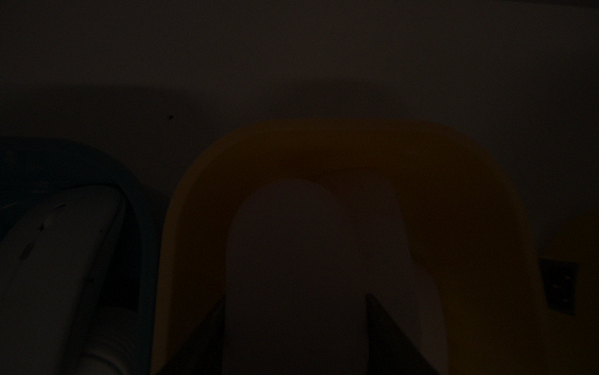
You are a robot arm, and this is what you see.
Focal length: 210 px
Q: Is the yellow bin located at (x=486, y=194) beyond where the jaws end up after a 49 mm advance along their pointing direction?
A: no
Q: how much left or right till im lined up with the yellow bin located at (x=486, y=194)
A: Probably 97 mm to the right.
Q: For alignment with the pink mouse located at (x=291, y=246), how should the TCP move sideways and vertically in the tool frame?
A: Go 3 mm to the left and 33 mm up.
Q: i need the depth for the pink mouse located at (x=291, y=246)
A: 80 mm from the camera.
